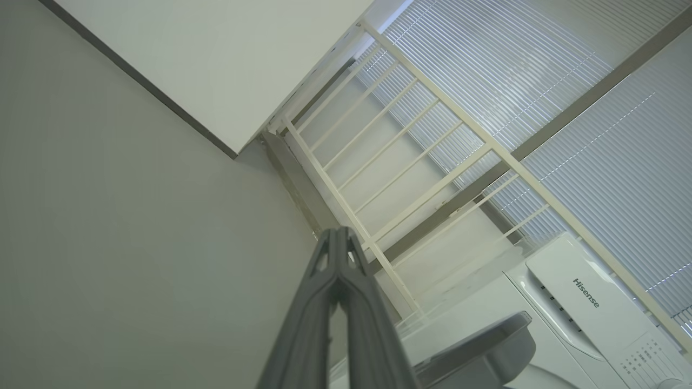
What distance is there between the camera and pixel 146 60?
3.492 ft

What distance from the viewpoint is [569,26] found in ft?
3.706

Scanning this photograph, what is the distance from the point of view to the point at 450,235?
1.225 metres

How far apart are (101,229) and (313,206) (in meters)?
0.894

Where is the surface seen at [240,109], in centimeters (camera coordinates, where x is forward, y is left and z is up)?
(119.0, 47.4, 35.4)

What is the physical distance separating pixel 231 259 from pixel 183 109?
741 millimetres

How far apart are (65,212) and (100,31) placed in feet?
2.830

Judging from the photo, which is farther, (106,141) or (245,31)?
(245,31)

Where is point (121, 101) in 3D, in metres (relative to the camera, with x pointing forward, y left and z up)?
(0.968, 0.851, 0.328)

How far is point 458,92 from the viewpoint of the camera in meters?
1.278

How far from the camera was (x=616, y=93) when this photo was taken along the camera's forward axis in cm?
105.6

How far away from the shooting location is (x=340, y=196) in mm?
1368

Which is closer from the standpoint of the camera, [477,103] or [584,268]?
[584,268]

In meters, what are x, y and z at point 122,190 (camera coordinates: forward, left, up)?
(0.744, 0.648, -0.008)

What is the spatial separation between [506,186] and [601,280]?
823 millimetres

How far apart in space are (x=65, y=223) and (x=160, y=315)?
30.6cm

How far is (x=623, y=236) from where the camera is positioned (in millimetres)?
1007

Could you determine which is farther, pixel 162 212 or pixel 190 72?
pixel 190 72

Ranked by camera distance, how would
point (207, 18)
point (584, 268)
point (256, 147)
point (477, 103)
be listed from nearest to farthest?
point (584, 268) < point (207, 18) < point (477, 103) < point (256, 147)

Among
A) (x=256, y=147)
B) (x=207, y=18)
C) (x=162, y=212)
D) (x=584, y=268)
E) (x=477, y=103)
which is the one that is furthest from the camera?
(x=256, y=147)

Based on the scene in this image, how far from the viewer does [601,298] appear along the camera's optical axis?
0.395 meters

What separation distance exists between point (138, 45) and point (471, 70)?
58.20 inches

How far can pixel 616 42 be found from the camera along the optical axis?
3.485 ft
